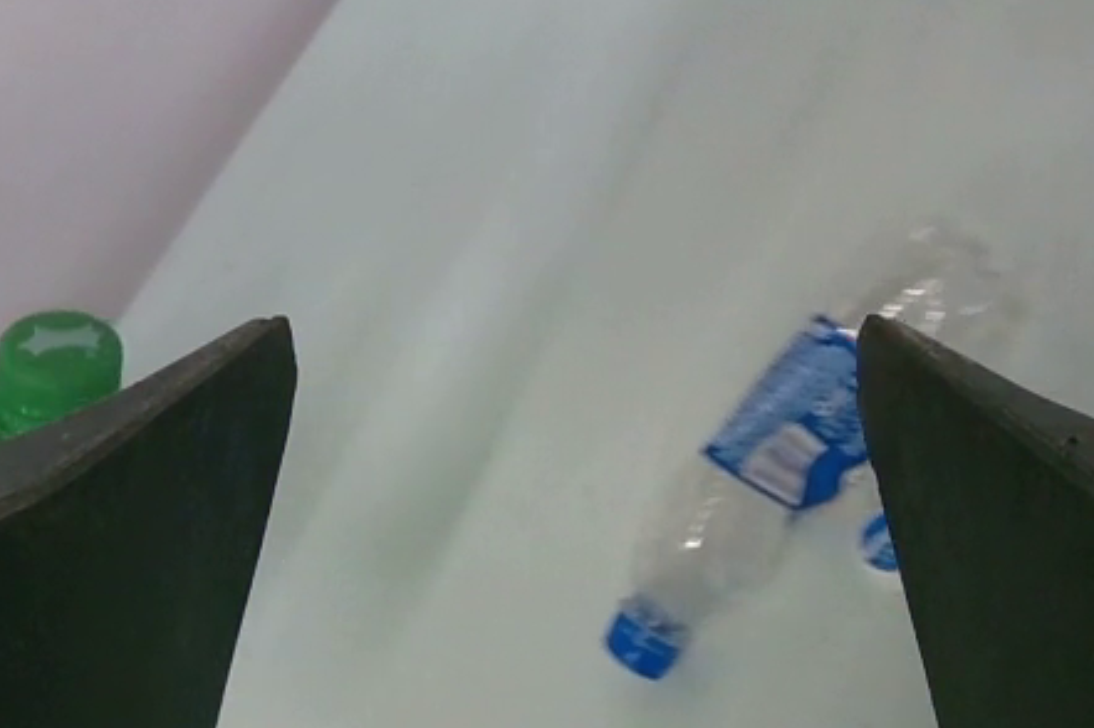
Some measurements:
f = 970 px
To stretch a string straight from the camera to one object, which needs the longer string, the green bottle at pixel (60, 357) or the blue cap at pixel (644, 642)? the blue cap
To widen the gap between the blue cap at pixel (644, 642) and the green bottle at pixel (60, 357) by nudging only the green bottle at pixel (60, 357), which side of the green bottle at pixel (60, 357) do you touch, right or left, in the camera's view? right
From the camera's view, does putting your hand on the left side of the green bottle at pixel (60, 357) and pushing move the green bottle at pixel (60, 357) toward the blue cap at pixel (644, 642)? yes
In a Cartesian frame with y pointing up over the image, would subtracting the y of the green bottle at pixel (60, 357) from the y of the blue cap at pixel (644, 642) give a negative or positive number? negative
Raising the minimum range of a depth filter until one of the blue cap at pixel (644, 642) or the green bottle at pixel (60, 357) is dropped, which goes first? the green bottle
